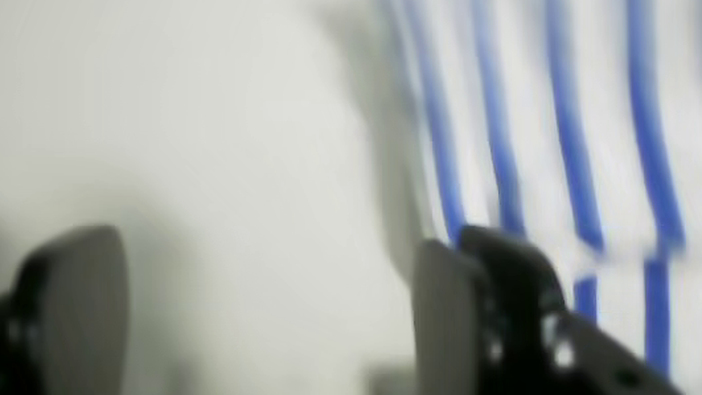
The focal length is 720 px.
Operator: Please tell me the depth of point <588, 217> as seen from the camera. Report lengths in mm. Reply in plain English.
Robot: Measured from the camera, point <588, 217> is 189 millimeters away.
Operator: I want to know how far point <417, 177> is from point <132, 145>. Report lengths in mm. Reply in plain English.
Robot: The actual distance between point <417, 177> and point <132, 145> is close to 93 millimeters.
Operator: Find which of point <132, 145> and point <476, 7> lies farther from the camera. Reply in plain English.
Robot: Checking point <132, 145> against point <476, 7>, the farther from the camera turns out to be point <132, 145>.
Operator: Which is nearest the camera out of point <288, 394> and point <668, 132>? Reply in plain English.
Robot: Measured from the camera, the closer of point <288, 394> and point <668, 132> is point <668, 132>.
Operator: Where along the depth axis is point <417, 177>, counting from the camera? Report lengths in mm. Reply in plain English.
Robot: The depth at point <417, 177> is 203 millimeters.
Operator: I'd like the distance from the camera to point <295, 325>. Report lengths in mm. Reply in plain English.
Robot: From the lens, point <295, 325> is about 213 millimeters away.
